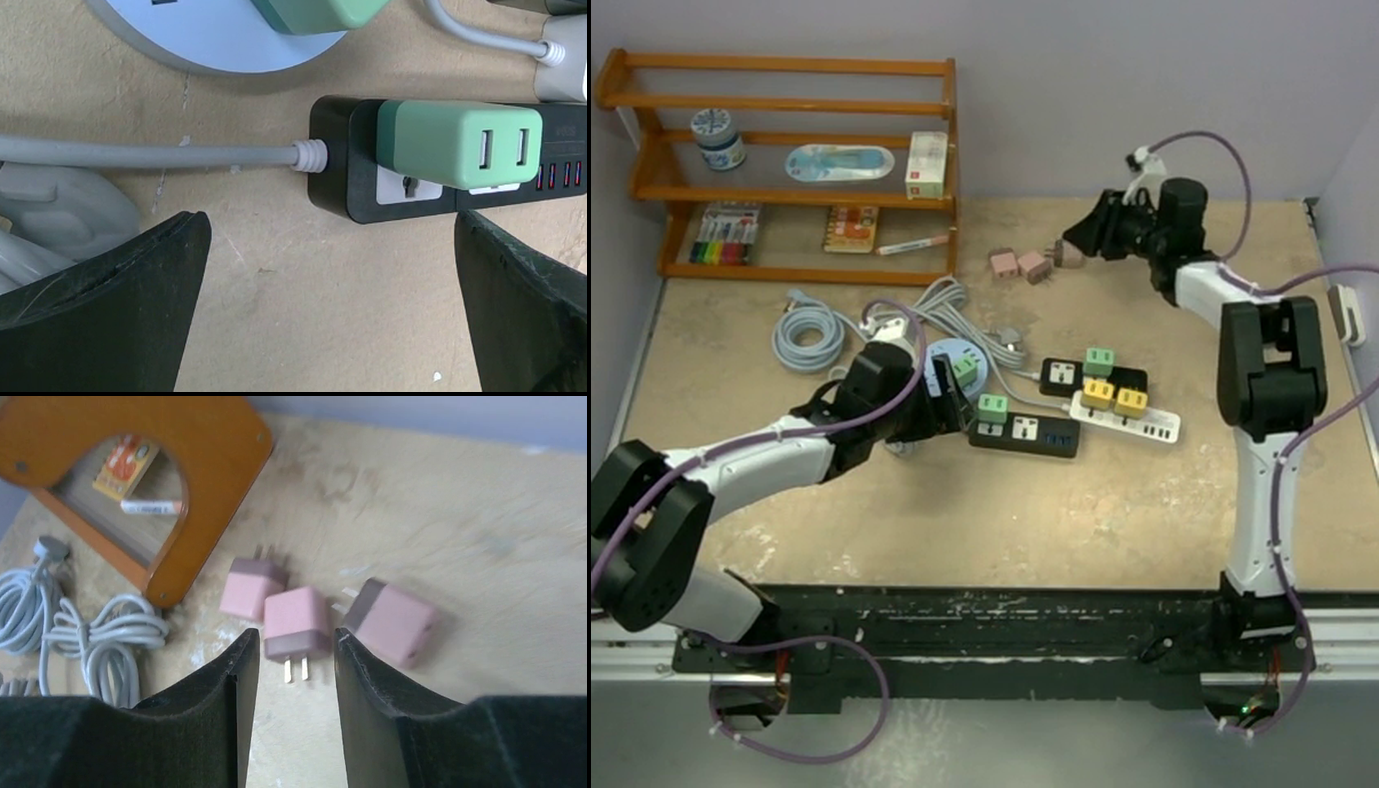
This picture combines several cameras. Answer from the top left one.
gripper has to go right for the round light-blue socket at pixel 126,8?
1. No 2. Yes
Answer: 1
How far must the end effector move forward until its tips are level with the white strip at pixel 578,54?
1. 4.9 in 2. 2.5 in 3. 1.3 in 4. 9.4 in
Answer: 1
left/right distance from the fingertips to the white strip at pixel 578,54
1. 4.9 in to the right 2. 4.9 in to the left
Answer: 1
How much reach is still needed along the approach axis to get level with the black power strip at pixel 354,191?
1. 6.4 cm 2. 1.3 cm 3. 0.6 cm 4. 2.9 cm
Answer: 4
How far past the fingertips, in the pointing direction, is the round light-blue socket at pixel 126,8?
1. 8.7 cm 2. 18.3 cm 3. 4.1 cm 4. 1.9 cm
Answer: 3
